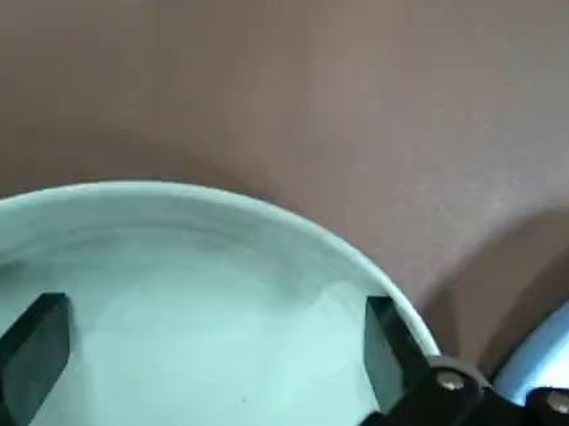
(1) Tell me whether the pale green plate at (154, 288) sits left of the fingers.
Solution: Yes.
